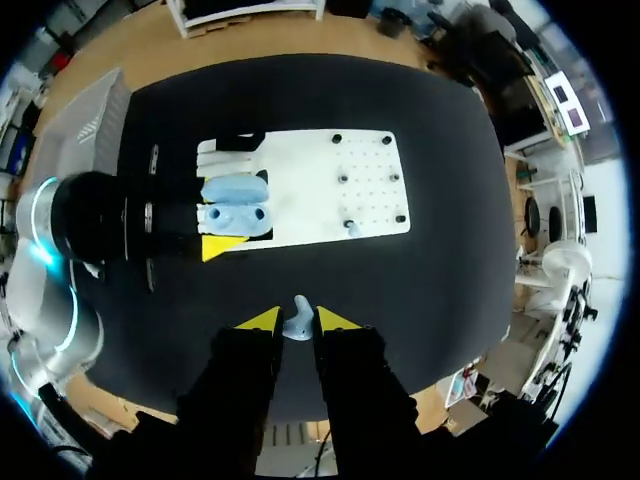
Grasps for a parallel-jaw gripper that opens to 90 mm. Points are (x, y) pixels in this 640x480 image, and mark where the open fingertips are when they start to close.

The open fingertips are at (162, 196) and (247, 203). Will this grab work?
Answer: No

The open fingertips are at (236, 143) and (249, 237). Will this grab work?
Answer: No

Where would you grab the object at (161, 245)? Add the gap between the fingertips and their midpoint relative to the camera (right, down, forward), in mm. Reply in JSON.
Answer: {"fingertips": [[193, 231], [216, 273]], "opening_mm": 45, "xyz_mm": [-95, 17, 179]}

